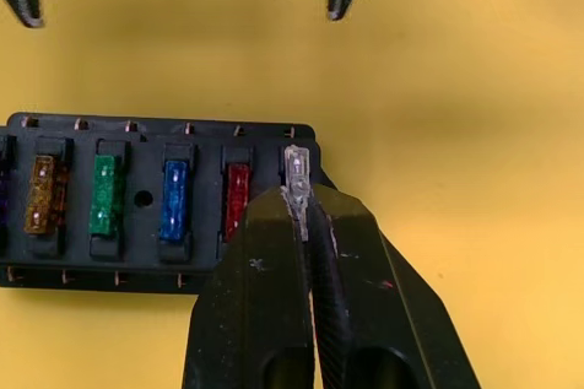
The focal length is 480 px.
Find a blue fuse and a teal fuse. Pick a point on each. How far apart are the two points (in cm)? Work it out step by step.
Blue fuse: pixel (176, 169), depth ~ 12.1 cm
Teal fuse: pixel (108, 179), depth ~ 12.0 cm
Difference in the image plane ~ 1.7 cm
Depth difference = 12.1 - 12.0 = 0.1 cm
Total distance = sqrt(difference in the image plane**2 + depth difference**2) = sqrt(1.7**2 + 0.1**2) = 1.7 cm
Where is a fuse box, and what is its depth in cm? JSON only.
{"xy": [84, 203], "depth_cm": 12.2}
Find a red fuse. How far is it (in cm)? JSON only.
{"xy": [238, 173], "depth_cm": 12.5}
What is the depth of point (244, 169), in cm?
12.5
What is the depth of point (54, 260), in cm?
11.9
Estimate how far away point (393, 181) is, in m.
0.152
